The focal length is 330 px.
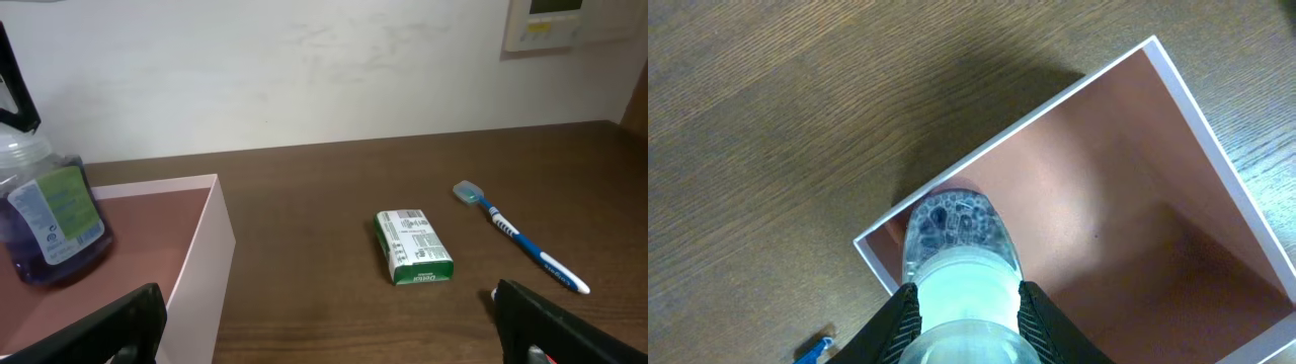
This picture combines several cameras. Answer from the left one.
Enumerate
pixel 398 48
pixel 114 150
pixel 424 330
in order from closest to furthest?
pixel 424 330, pixel 398 48, pixel 114 150

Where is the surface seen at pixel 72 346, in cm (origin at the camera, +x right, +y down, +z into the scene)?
(-4.8, 3.2, 6.3)

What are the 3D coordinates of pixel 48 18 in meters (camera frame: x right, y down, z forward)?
(-0.428, -0.255, 0.511)

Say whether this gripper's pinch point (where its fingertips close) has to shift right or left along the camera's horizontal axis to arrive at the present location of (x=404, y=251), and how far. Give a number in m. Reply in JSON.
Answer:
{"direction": "right", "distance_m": 0.080}

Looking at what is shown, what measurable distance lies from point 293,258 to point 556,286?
25.2 cm

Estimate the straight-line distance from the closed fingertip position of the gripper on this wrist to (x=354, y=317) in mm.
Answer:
211

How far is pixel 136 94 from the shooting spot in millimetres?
573

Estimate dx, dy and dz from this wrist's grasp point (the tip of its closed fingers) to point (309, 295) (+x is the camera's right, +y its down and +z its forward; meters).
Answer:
(-0.010, 0.074, 0.217)

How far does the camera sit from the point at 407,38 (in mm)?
549

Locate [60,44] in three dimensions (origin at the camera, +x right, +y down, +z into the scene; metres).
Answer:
(-0.423, -0.221, 0.530)

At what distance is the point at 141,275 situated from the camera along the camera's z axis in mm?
352

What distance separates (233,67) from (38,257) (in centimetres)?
39.6

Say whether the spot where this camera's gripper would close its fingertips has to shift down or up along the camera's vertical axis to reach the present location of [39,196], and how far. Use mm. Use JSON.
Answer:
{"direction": "up", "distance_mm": 22}

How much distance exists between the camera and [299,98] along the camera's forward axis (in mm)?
590

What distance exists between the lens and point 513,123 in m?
0.63

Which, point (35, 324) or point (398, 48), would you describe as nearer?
point (35, 324)

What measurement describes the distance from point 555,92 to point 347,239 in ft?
1.70

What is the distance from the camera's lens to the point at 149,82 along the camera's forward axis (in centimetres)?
56.4

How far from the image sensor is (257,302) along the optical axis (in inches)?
12.17

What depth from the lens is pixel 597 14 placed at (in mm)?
538

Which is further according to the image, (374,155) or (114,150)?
(114,150)

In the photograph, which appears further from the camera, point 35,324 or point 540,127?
point 540,127

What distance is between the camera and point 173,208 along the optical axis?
0.35 m

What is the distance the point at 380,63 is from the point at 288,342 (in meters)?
0.47

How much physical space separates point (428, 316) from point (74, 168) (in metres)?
0.33

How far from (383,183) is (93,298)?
0.38 meters

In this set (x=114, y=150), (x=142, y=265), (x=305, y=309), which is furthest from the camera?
(x=114, y=150)
